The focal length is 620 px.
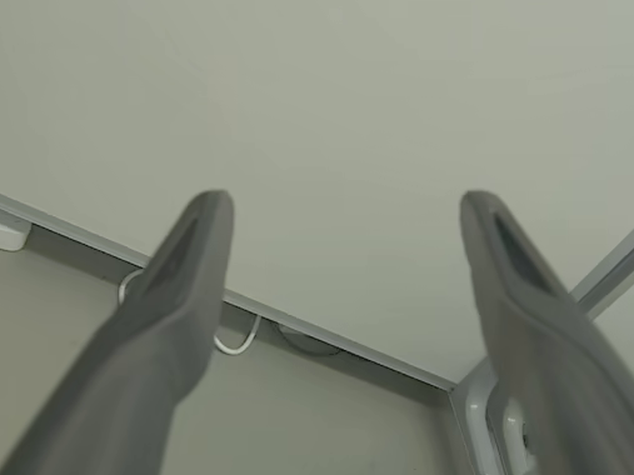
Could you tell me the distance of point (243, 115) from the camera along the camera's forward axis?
0.699 m

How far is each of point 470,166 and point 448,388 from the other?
400 mm

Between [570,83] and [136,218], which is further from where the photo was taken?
[136,218]

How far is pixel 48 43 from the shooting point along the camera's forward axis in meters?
0.648

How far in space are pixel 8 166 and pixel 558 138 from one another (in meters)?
0.657

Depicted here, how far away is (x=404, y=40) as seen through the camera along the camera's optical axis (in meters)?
0.646

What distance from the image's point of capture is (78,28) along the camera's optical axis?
0.639 meters

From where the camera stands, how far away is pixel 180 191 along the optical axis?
757mm

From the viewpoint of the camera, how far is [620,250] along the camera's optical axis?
0.822 metres

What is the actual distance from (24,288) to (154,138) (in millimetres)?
252

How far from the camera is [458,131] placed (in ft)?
2.336

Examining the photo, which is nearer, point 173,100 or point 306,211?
point 173,100

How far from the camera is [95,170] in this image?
740 millimetres

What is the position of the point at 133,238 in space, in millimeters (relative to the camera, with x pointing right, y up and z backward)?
(-230, 1, -797)

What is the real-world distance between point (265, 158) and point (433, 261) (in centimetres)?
27.1

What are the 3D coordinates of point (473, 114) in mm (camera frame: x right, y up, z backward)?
(186, 145, -698)

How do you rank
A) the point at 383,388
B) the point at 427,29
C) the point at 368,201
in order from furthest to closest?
the point at 383,388 > the point at 368,201 > the point at 427,29

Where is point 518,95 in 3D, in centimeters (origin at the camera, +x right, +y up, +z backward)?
(23.6, 16.5, -68.5)

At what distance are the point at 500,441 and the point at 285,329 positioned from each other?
366 mm

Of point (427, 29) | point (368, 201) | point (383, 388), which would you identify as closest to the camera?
point (427, 29)

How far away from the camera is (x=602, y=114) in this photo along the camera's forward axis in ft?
2.292

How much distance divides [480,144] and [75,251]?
0.562m

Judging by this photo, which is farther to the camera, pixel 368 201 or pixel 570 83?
pixel 368 201
